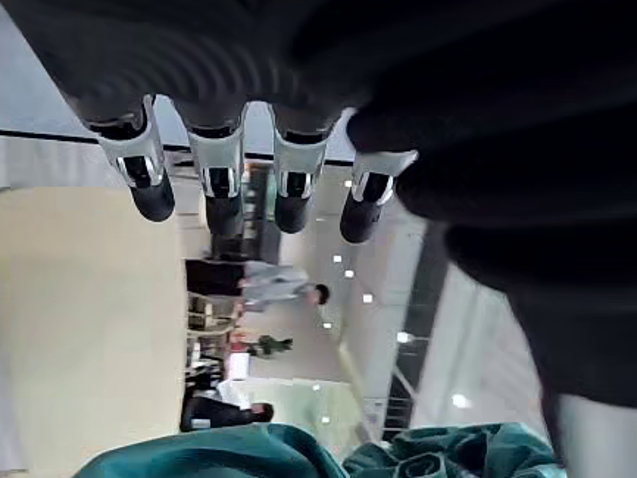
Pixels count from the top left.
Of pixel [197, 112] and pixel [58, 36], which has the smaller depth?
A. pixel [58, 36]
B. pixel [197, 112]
A
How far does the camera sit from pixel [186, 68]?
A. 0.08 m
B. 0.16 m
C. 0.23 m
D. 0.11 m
A
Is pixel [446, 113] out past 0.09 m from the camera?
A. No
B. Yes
A
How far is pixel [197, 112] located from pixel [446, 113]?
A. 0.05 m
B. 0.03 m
A
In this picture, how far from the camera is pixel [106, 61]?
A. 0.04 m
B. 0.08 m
B
